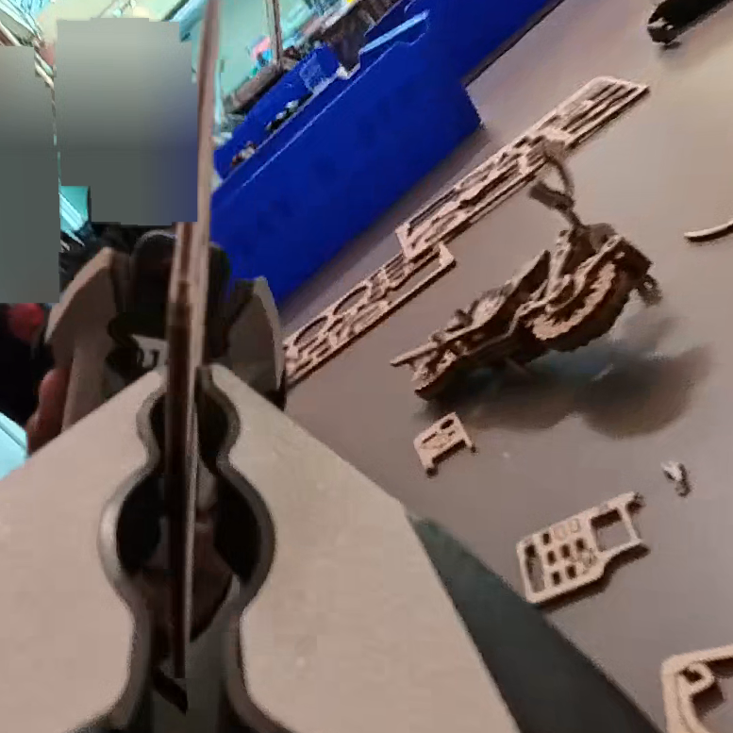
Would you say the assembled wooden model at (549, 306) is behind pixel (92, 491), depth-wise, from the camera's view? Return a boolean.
true
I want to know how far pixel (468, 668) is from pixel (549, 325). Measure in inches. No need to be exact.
Around 9 inches, point to point.
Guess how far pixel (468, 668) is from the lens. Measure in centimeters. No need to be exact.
It's about 8 centimeters away.
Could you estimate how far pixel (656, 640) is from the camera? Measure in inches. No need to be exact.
Maybe 8 inches.
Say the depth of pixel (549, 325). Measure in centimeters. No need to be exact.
I'd say 30 centimeters.
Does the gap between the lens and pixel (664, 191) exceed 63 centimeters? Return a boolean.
false
